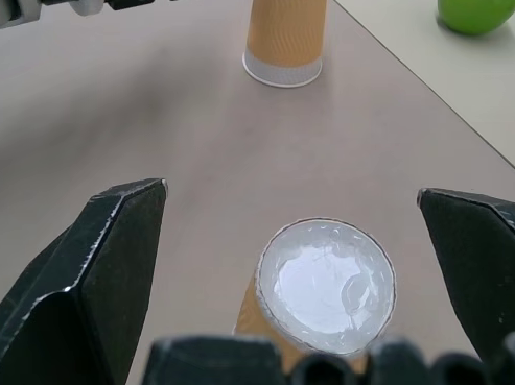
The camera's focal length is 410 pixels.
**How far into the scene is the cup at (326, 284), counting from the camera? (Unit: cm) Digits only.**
15.2

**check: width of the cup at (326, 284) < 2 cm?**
No.

